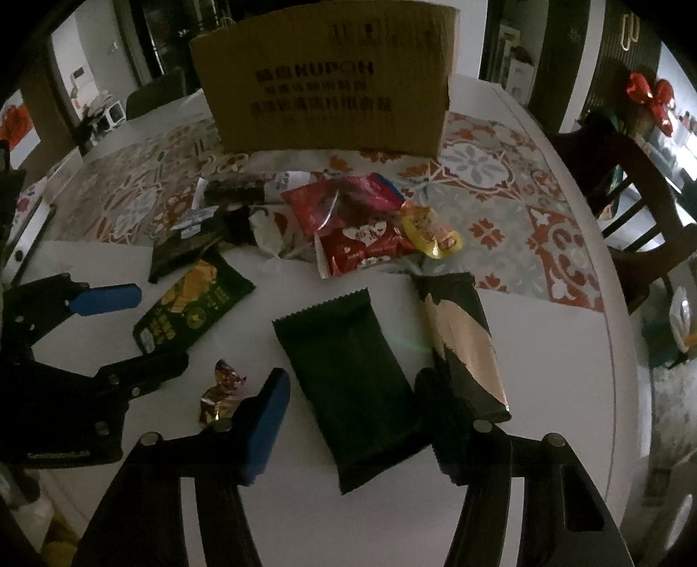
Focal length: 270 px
Prompt: Given that the plain dark green packet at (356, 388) won't move, must the dark green pouch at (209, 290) go left or right to reach it?
Response: Right.

Prompt: The plain dark green packet stays where it is. Does the dark green pouch need to move up or down in the image to get there?
Response: Down.

Prompt: Seen from the wrist camera, is moving the dark green pouch toward the patterned cloth at (490, 184) a move to the right or to the left?
Response: Right.

